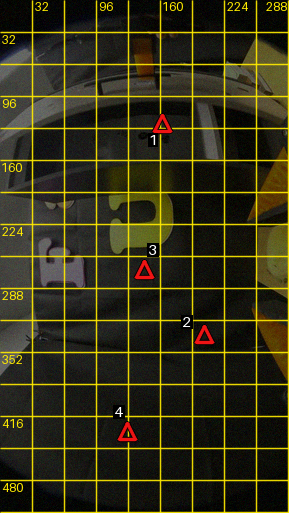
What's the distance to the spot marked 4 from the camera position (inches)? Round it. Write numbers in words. Twenty inches
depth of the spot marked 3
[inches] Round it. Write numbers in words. Thirty-seven inches
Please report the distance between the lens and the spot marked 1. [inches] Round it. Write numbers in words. Thirty-one inches
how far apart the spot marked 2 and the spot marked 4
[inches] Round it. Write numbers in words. Twenty-five inches
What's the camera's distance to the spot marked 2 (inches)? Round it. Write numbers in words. Thirty-seven inches
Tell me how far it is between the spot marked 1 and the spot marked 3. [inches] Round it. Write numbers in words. Twenty-six inches
